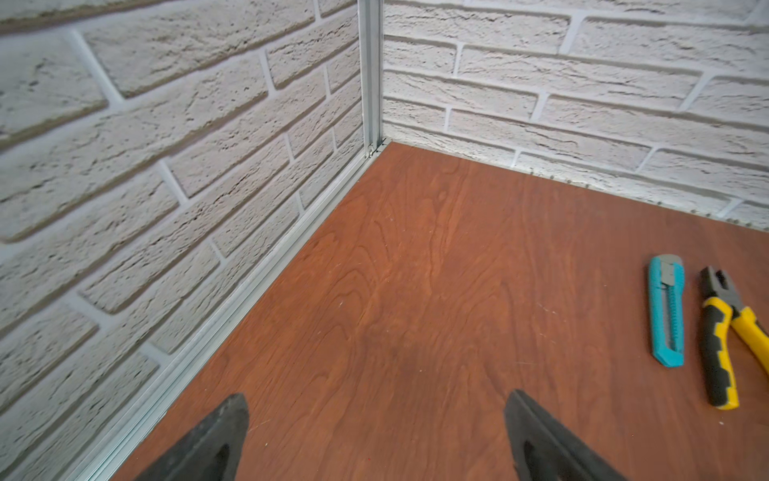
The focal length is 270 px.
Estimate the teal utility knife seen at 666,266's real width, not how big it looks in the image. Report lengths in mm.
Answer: 34 millimeters
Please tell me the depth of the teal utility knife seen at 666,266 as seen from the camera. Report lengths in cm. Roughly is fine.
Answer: 34 centimeters
